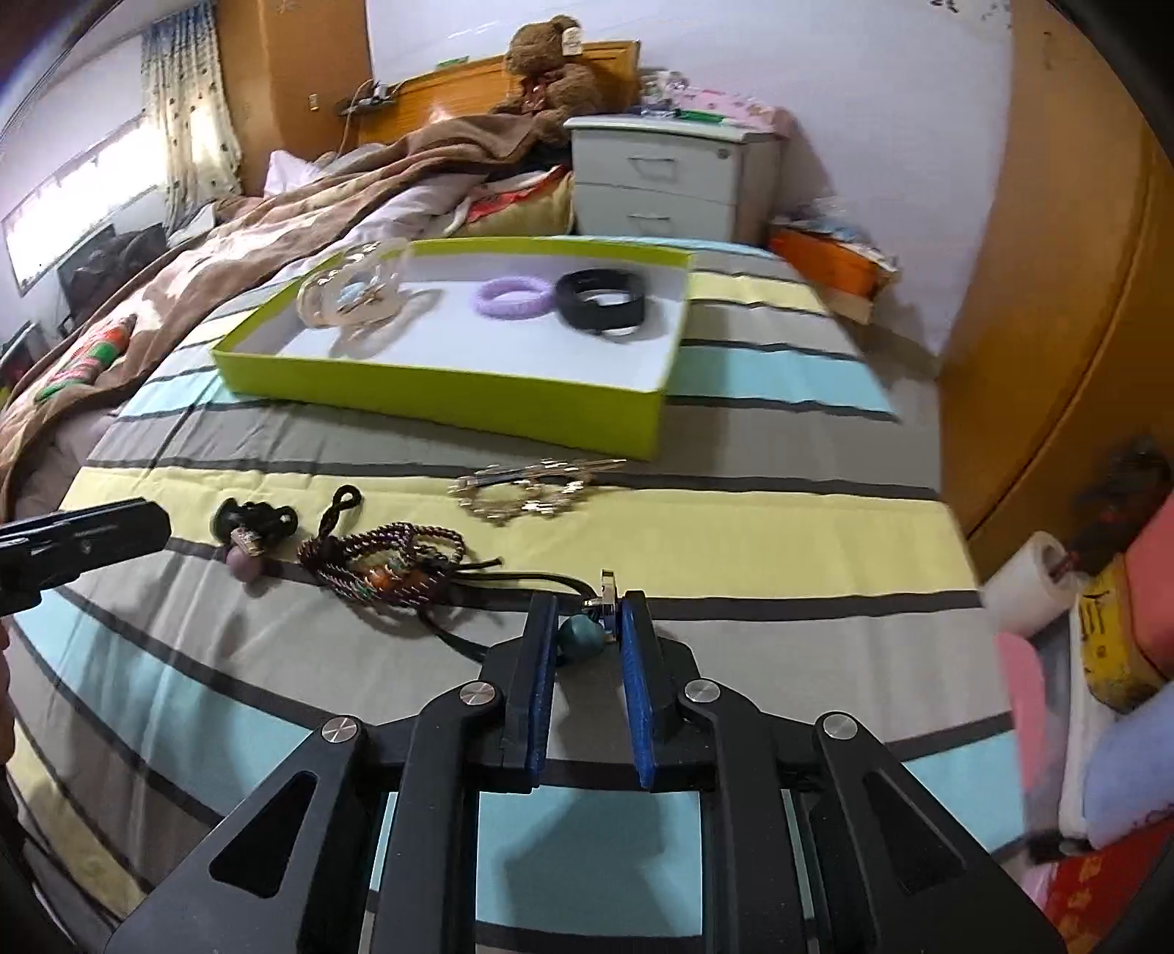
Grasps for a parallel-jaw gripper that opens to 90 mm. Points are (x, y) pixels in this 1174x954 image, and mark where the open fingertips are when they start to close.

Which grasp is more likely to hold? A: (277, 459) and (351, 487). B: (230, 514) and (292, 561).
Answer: B

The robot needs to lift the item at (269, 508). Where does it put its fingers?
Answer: [[214, 586], [303, 487]]

